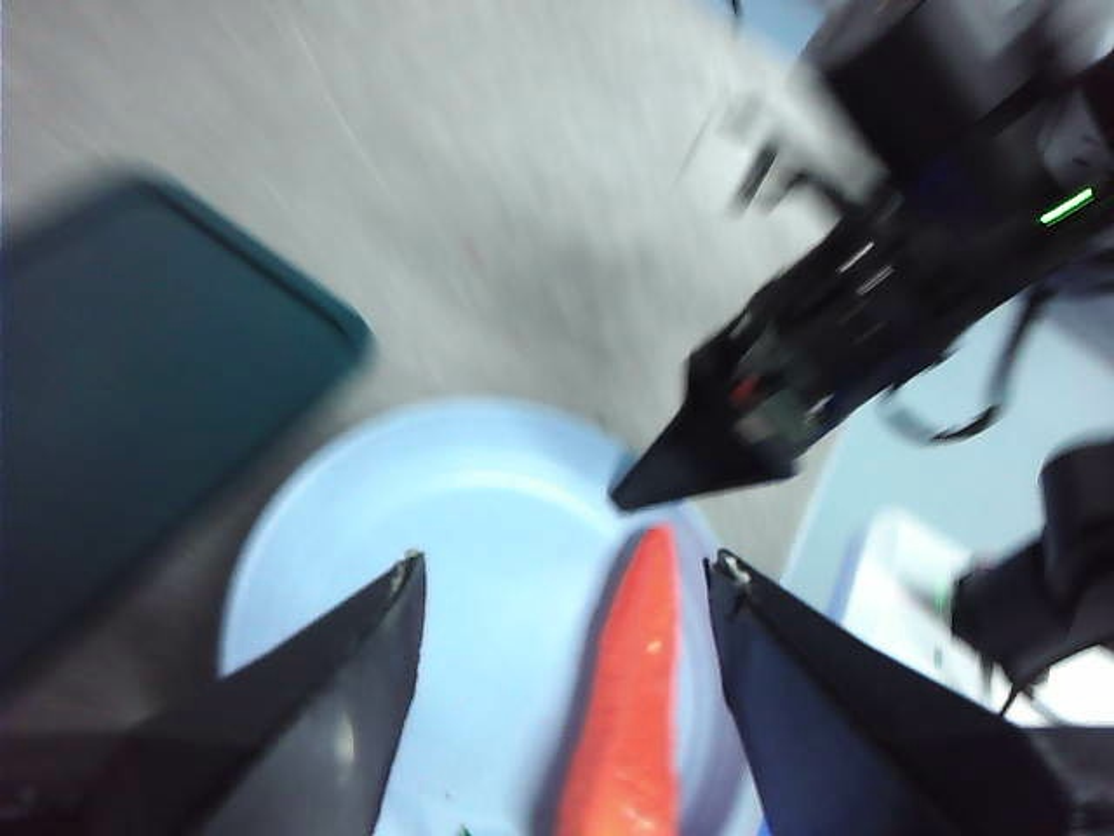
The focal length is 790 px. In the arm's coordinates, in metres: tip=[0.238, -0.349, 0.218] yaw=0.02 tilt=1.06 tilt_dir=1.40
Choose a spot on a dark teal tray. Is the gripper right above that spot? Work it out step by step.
Dark teal tray: pixel (140, 382)
Spot straight below the gripper: (388, 832)
Gap right in the image ≈ -0.135 m
Gap up in the image ≈ 0.172 m
Image right, in the arm's axes = (cos(yaw), sin(yaw)) = (cos(0.02), sin(0.02)) = (1.000, 0.020)
Image up, in the arm's axes = (-sin(yaw), cos(yaw)) = (-0.020, 1.000)
Move = gap right × image right + gap up × image up = -0.135 × (1.000, 0.020) + 0.172 × (-0.020, 1.000) = (-0.138, 0.169) m
Target = tip + move = (0.238, -0.349) + (-0.138, 0.169) = (0.100, -0.180) m
Length of the move = √((-0.138)² + 0.169²) = 0.218 m
Lined up (within 0.02 m)? 0.218 ≥ 0.02, so no
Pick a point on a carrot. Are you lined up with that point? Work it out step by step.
Carrot: pixel (634, 697)
Spot straight below the gripper: (388, 832)
Gap right in the image ≈ 0.093 m
Gap up in the image ≈ 0.053 m
Image right, in the arm's axes = (cos(yaw), sin(yaw)) = (cos(0.02), sin(0.02)) = (1.000, 0.020)
Image up, in the arm's axes = (-sin(yaw), cos(yaw)) = (-0.020, 1.000)
Move = gap right × image right + gap up × image up = 0.093 × (1.000, 0.020) + 0.053 × (-0.020, 1.000) = (0.092, 0.055) m
Target = tip + move = (0.238, -0.349) + (0.092, 0.055) = (0.330, -0.294) m
Length of the move = √(0.092² + 0.055²) = 0.107 m
Lined up (within 0.02 m)? 0.107 ≥ 0.02, so no
